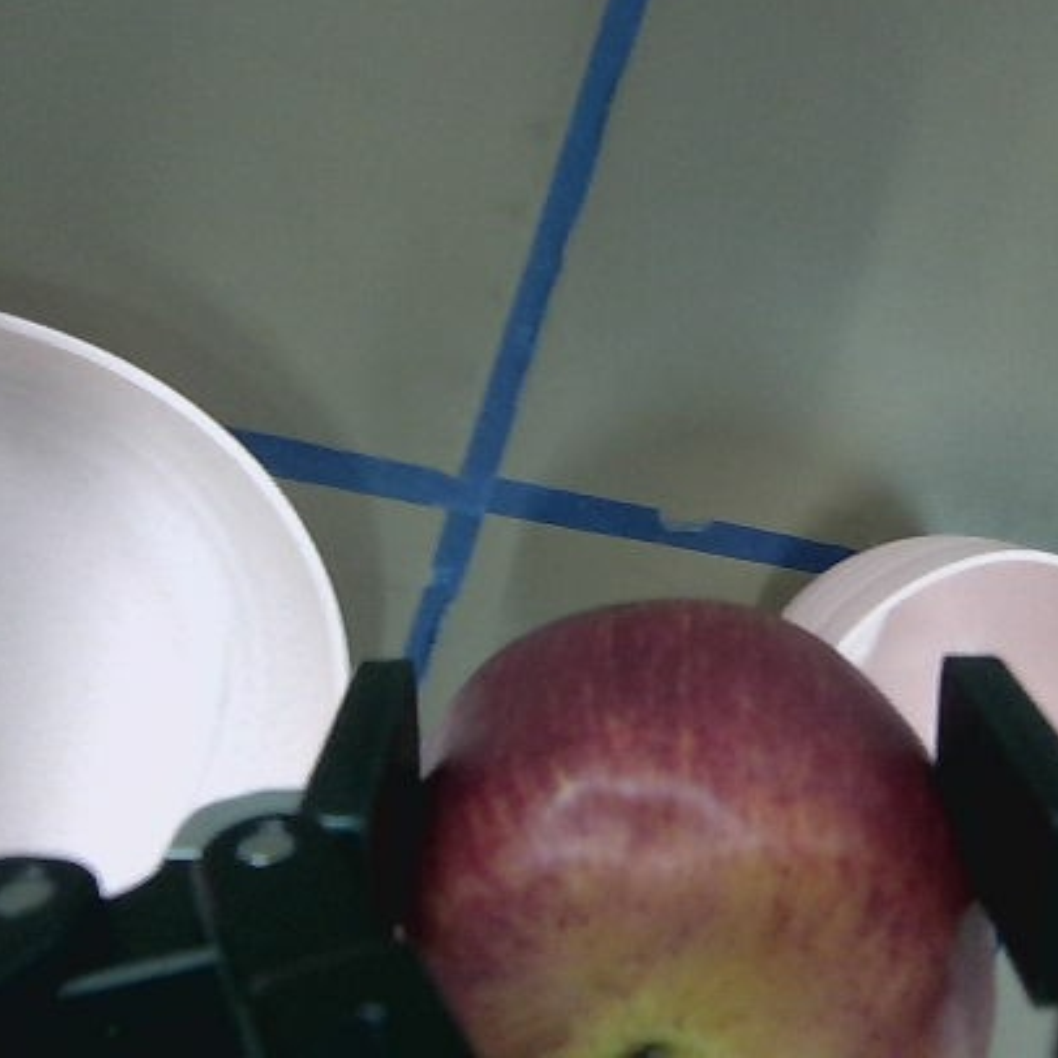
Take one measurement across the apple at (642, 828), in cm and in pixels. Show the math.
True span ≈ 5.9 cm
Opposite edges: (428, 828), (947, 828)
Apparent span = 947 − 428 = 519 px
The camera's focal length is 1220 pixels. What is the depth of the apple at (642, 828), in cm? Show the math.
Depth = focal length × true span / apparent span = 1220 × 5.9 / 519 = 13.9 cm
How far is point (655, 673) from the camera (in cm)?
14.5
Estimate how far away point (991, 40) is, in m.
0.33
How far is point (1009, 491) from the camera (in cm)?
37.7
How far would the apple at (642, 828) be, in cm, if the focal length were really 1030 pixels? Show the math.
Depth = focal length × true span / apparent span = 1030 × 5.9 / 519 = 11.7 cm
